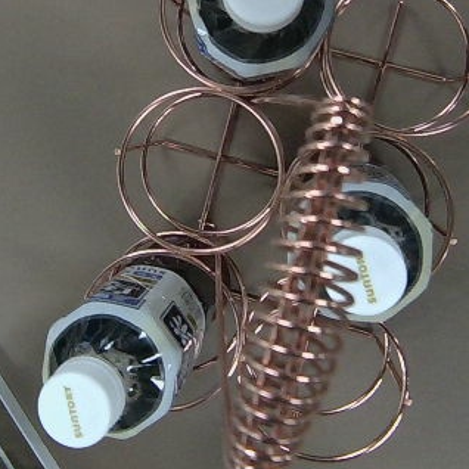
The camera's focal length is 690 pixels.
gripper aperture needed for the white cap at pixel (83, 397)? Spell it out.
Three centimetres.
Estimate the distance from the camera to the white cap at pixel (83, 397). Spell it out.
Thirty centimetres.
